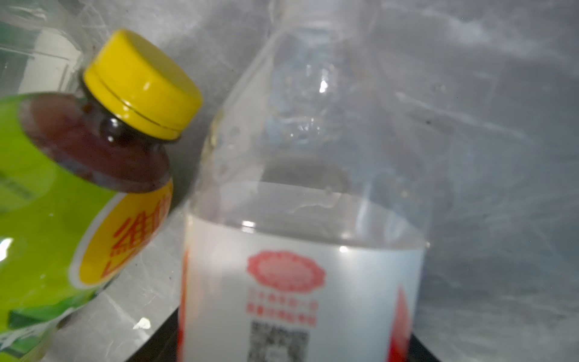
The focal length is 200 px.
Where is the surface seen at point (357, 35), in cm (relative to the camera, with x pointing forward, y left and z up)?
(8.8, -3.2, 5.7)

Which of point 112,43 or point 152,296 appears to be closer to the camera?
point 112,43

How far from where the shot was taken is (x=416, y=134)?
87 millimetres

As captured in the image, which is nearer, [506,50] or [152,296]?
[506,50]

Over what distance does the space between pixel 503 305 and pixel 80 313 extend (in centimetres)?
23.5

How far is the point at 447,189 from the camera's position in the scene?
0.283 ft

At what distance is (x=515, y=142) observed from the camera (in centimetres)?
8.0

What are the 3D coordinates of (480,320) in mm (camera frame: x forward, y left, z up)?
(88, -85, -58)

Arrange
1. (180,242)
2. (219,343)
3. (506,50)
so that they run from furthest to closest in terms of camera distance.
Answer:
(180,242) → (506,50) → (219,343)

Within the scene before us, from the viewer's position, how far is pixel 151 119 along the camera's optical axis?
64 mm

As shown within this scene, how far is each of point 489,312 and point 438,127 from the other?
7.7 centimetres

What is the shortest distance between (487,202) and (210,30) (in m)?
0.145

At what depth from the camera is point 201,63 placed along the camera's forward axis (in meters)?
0.104

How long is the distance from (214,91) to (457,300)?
0.475 ft

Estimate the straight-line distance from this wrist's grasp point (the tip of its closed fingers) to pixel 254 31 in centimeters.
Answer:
11.6

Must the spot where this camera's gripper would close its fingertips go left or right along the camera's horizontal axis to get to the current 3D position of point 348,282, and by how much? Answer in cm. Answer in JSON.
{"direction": "right", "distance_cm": 1.7}

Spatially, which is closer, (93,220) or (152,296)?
(93,220)

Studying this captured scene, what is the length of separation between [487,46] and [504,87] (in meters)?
0.016

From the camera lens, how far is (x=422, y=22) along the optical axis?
0.083 metres

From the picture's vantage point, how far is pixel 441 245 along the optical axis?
0.290ft

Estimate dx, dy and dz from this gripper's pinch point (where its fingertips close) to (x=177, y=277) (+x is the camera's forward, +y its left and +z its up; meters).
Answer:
(0.023, 0.059, -0.005)

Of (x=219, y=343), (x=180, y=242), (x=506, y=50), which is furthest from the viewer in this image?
(x=180, y=242)

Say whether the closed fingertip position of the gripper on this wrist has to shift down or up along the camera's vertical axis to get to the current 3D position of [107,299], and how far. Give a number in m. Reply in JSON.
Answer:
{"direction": "down", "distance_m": 0.023}

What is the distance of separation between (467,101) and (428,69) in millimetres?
20

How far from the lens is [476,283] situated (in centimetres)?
8.7

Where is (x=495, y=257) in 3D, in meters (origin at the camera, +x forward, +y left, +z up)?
(0.085, -0.089, -0.032)

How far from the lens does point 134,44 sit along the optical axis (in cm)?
6.1
